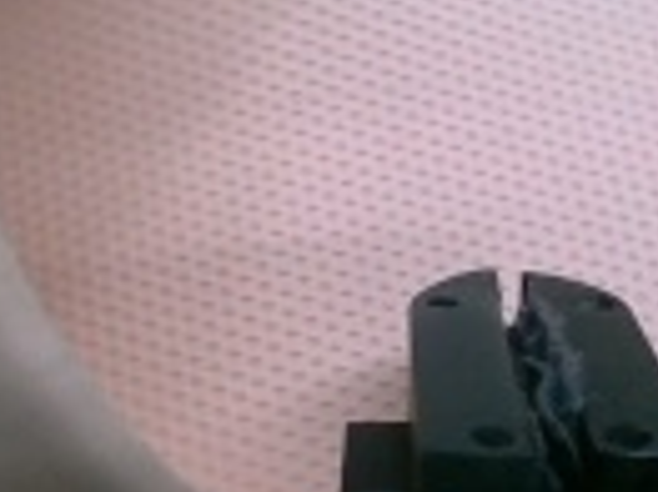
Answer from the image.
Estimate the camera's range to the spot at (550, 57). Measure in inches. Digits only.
6.1

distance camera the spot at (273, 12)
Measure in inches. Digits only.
6.1

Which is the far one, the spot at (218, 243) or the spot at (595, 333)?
spot at (218, 243)

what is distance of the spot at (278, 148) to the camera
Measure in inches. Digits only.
5.8

